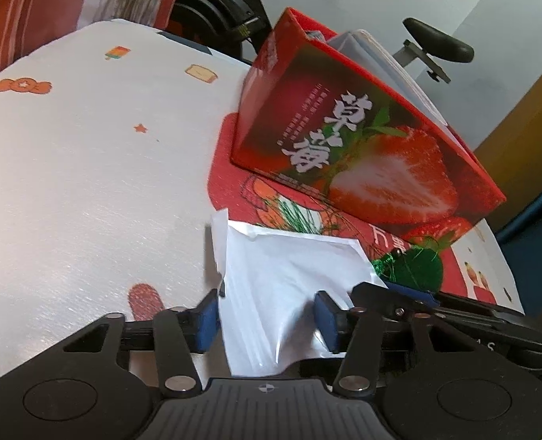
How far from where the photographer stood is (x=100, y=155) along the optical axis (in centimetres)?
18.8

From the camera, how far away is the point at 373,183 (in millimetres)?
271

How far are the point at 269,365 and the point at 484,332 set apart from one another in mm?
119

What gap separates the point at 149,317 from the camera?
5.58 inches

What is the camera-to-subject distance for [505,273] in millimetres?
523

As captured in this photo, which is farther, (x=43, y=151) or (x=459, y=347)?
(x=43, y=151)

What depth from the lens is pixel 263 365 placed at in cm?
13.6

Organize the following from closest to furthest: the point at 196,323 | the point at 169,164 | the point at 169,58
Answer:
the point at 196,323 → the point at 169,164 → the point at 169,58

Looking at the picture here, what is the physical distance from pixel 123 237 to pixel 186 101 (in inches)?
7.33

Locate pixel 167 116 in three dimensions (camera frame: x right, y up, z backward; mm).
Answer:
(-98, 98, -255)

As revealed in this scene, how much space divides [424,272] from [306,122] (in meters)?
0.161

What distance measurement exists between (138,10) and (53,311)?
0.569 m

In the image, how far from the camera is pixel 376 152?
9.62 inches

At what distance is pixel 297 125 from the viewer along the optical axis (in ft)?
0.748

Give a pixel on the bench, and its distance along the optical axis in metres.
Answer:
(75, 198), 0.157 metres

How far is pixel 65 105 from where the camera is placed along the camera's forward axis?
0.644 feet

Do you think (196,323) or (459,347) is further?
(196,323)

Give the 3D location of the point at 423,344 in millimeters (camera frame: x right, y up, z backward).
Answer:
(45, -36, -72)
